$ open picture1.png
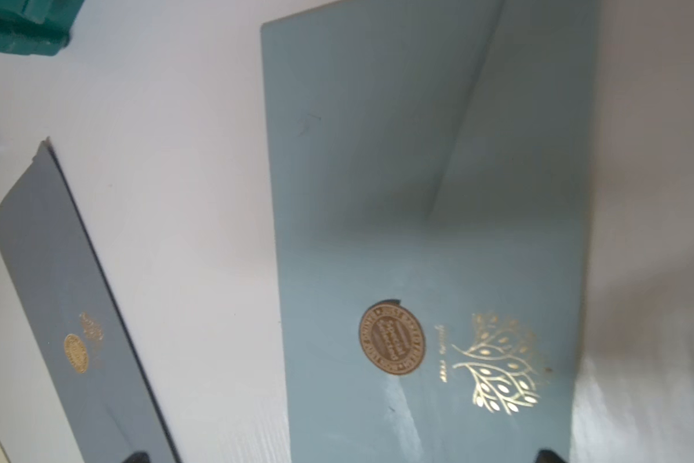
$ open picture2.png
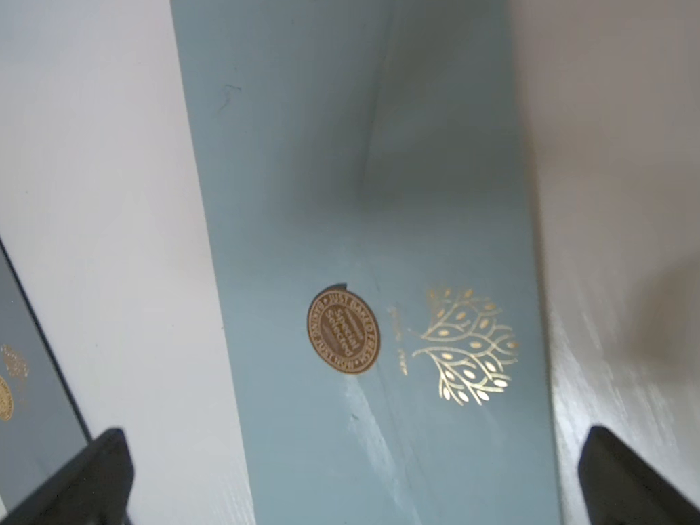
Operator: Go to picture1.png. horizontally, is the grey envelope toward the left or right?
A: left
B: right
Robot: A
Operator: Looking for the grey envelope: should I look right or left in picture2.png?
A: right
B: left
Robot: B
